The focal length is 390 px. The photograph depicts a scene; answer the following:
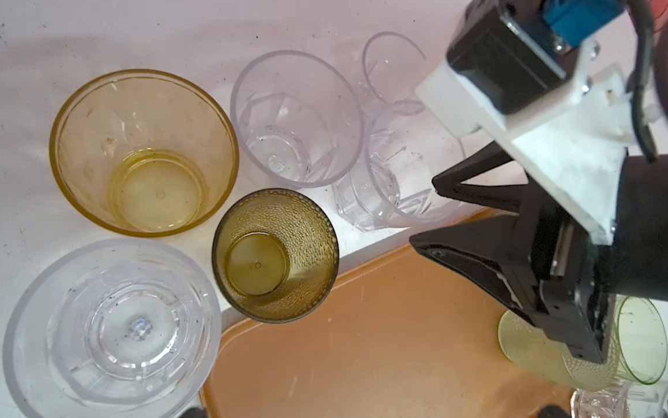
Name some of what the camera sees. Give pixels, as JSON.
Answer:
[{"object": "amber glass", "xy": [144, 151]}]

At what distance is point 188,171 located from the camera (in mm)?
293

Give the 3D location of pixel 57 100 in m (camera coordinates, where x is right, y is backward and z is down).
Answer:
(-0.183, -0.280, -0.067)

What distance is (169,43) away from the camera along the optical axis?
12.37 inches

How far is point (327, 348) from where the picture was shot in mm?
303

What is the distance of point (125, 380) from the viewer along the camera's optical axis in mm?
256

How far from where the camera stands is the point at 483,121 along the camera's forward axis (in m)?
0.128

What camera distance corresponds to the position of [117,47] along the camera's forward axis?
30.1 centimetres

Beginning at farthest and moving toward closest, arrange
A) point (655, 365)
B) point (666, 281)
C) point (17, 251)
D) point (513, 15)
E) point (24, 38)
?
point (655, 365) → point (24, 38) → point (17, 251) → point (666, 281) → point (513, 15)

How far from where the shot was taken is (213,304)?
0.215 meters

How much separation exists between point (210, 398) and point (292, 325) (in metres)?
0.069

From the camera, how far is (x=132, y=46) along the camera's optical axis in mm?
305

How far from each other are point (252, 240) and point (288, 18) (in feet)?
0.627

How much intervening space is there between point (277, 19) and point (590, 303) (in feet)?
1.046

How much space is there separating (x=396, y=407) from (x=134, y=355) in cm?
19.4

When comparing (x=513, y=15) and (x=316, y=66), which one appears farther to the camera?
(x=316, y=66)

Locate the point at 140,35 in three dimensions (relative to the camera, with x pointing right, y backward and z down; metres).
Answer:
(-0.142, -0.308, -0.122)

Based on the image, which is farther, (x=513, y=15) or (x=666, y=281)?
(x=666, y=281)
